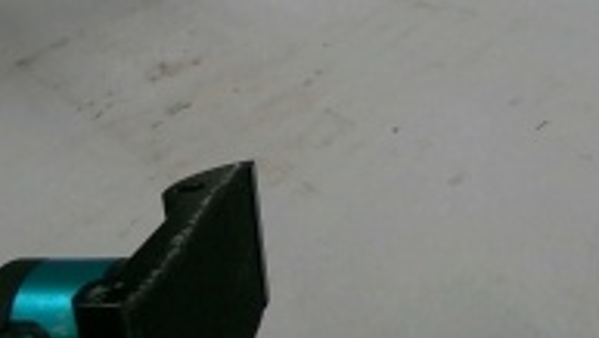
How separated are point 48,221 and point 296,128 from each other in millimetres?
77

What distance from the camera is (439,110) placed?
208 mm

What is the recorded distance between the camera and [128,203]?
0.213 m

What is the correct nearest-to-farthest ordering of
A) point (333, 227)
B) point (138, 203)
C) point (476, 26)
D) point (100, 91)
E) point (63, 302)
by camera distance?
1. point (63, 302)
2. point (333, 227)
3. point (138, 203)
4. point (476, 26)
5. point (100, 91)

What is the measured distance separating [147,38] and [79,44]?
32 millimetres

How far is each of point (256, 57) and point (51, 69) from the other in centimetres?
8.9

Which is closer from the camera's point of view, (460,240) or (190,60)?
(460,240)

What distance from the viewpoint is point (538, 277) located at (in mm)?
149

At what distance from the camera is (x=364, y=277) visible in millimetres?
164

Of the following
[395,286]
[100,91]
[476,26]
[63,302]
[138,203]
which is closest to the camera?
[63,302]

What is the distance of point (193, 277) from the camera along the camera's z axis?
0.080 meters

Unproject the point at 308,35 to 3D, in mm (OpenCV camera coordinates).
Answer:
(5, -52, 266)

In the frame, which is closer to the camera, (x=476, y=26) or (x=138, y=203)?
(x=138, y=203)

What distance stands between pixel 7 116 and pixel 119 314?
22.7 centimetres

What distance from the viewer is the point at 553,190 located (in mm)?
168

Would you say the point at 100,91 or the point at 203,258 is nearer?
the point at 203,258

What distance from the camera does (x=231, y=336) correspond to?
3.42 inches

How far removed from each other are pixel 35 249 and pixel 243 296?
134 mm

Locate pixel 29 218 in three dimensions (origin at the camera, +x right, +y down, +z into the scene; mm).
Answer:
(-79, 15, 221)

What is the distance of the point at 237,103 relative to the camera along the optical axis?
0.240 meters

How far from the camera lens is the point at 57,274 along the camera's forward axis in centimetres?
8.0

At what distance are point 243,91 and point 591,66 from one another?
12.0 cm

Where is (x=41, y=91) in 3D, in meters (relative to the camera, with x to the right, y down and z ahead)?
(-0.097, -0.030, 0.284)
